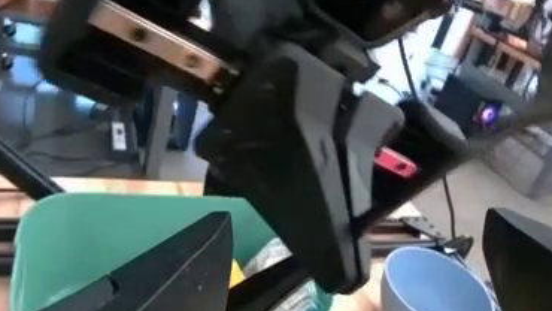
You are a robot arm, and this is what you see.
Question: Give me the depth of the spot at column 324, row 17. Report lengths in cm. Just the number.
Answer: 19.7

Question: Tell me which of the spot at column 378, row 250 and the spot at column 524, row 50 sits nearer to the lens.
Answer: spot at column 378, row 250

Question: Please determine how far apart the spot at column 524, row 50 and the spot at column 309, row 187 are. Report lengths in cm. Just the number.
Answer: 386.9

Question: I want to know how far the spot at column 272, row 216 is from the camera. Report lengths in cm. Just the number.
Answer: 17.0

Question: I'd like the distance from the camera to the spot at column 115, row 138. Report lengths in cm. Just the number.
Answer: 236.4

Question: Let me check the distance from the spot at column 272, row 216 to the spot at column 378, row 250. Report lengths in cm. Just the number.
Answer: 60.8

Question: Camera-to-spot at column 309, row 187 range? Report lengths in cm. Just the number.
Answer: 16.0

